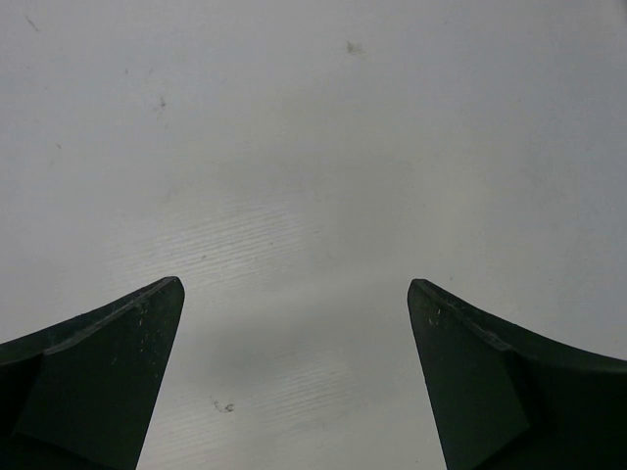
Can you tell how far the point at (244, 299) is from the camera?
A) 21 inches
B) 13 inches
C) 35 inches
B
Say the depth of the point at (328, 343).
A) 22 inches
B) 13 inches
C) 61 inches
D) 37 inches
B
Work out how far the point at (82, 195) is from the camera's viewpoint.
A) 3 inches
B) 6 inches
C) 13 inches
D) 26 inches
C
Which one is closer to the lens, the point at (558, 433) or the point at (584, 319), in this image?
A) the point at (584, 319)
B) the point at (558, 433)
B
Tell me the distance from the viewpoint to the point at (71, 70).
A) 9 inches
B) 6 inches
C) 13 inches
C
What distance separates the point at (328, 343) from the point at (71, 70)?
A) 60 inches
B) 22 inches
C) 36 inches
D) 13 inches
D
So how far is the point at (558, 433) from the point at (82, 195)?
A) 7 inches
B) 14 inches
B
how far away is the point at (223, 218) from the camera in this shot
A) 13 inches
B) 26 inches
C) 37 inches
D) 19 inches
A
